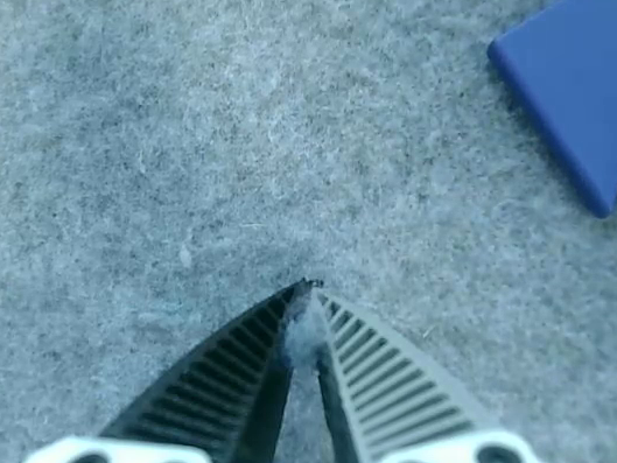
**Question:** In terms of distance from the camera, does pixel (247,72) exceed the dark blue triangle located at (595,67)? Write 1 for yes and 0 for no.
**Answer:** 1

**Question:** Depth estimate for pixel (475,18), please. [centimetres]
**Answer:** 12.4 cm, roughly.

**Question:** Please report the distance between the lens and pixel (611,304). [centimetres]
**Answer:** It's about 11.3 cm away.

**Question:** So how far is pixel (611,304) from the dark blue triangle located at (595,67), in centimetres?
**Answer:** About 5.1 cm apart.

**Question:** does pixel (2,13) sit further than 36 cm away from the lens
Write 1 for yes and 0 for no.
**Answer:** 0

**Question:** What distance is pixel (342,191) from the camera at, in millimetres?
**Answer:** Roughly 131 mm.

